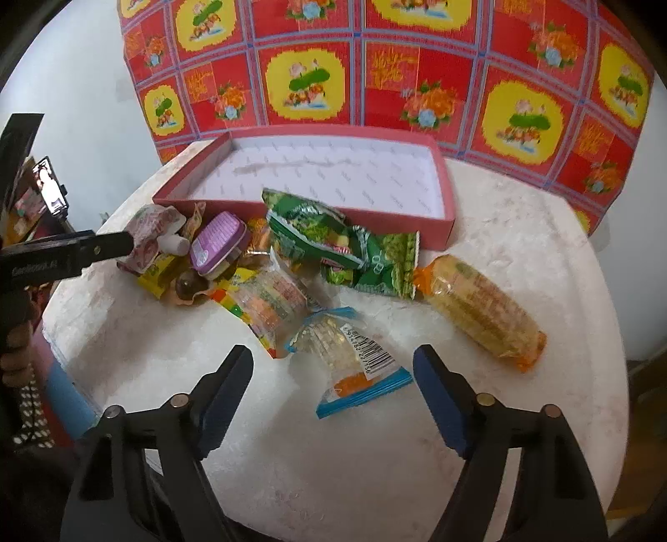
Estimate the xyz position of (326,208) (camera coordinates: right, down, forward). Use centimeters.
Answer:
(-0.5, -4.2, 14.6)

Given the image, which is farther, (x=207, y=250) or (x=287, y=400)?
(x=207, y=250)

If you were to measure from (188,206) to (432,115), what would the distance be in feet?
0.990

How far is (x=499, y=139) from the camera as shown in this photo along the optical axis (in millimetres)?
246

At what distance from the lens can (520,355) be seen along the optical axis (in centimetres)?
11.3

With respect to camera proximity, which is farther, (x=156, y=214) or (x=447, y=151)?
(x=447, y=151)

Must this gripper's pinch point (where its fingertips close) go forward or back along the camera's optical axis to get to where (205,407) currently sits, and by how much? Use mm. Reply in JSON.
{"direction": "back", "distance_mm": 64}

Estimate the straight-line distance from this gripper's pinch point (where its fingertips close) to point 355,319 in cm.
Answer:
3.2

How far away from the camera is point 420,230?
0.577 feet

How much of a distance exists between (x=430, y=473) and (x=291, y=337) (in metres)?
0.108

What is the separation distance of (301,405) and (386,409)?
4.6 centimetres

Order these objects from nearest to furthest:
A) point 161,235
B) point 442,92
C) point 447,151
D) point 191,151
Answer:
point 161,235, point 442,92, point 447,151, point 191,151

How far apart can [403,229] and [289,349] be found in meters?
0.113

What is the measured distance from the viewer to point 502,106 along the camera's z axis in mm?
209

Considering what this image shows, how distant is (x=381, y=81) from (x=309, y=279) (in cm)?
26.6

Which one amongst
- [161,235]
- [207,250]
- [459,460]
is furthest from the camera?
[161,235]

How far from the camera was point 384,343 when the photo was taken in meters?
0.146

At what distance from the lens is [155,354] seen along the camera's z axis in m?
0.140

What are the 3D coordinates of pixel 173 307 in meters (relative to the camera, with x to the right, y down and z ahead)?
(-0.121, 0.021, 0.164)

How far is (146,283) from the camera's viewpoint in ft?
0.530

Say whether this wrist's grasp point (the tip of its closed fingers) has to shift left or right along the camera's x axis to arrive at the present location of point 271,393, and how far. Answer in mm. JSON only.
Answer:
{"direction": "left", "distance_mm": 37}

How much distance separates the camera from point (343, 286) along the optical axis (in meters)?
0.173

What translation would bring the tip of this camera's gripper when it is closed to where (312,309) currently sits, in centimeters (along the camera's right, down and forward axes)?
(-1.4, -2.0, 1.6)

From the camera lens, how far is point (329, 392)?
0.116m

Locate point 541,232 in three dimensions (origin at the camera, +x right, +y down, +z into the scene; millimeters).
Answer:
(218, -50, 201)

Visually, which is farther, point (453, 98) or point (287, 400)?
point (453, 98)

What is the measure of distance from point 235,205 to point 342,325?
5.31 inches
